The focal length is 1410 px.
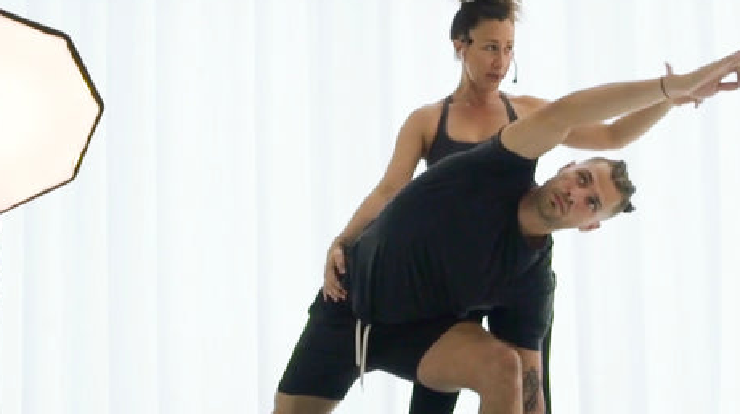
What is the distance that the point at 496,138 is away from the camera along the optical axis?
226 cm

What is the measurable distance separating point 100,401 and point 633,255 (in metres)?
1.84

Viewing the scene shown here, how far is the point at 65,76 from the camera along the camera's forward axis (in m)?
4.50

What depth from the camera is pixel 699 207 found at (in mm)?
4461

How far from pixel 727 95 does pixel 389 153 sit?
111 cm

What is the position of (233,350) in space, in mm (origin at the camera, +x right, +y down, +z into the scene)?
(-454, 479, 4697)

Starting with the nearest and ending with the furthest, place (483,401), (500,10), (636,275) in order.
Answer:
1. (483,401)
2. (500,10)
3. (636,275)

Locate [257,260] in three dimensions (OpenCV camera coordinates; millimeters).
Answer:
(-373, 179, 4688)

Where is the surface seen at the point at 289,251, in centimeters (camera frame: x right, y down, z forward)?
(-27, 15, 470)

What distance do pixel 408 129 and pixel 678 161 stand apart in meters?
1.82

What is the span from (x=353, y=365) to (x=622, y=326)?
1.89 m

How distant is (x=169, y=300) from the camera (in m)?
4.74

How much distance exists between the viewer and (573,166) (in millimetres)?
2265

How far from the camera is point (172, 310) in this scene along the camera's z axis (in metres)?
4.73

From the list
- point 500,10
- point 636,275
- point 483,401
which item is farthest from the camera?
point 636,275

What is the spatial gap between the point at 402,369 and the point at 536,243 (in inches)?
15.1

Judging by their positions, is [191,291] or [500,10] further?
[191,291]

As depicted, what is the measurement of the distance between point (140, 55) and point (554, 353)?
176cm

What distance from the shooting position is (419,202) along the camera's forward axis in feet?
7.59

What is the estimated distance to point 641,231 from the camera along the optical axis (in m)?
4.46

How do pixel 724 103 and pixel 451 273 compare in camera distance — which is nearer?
pixel 451 273

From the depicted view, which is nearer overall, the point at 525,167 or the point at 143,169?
the point at 525,167

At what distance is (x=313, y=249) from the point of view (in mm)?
4679
